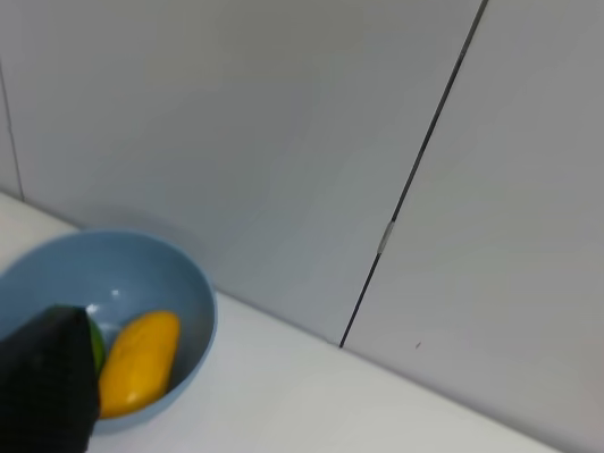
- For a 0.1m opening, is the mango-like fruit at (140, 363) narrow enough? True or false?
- True.
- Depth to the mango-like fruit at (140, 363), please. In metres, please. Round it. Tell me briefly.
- The z-distance from the camera to the mango-like fruit at (140, 363) is 0.61m.
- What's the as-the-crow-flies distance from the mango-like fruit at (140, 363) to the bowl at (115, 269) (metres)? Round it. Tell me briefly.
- The distance separating the mango-like fruit at (140, 363) and the bowl at (115, 269) is roughly 0.12m.
